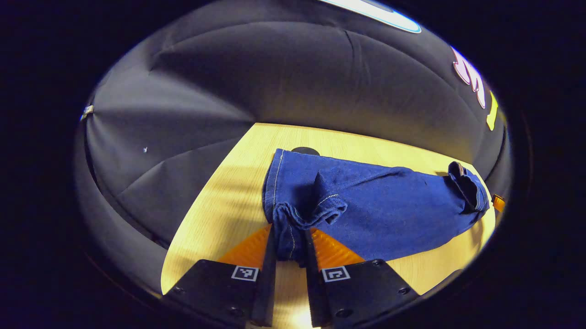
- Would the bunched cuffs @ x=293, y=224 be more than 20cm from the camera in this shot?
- no
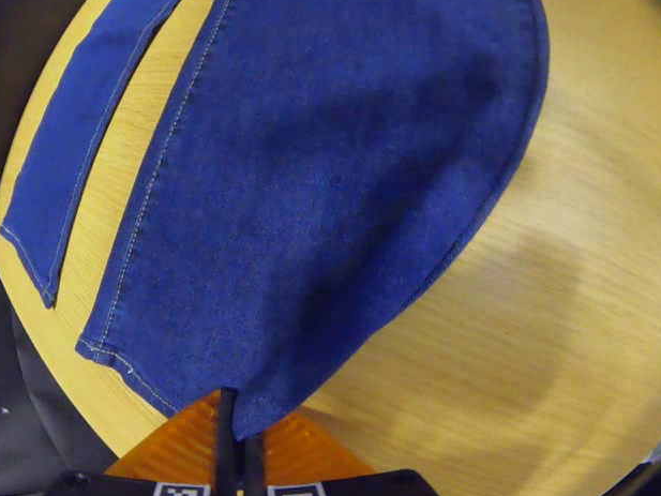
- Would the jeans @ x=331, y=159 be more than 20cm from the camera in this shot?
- no
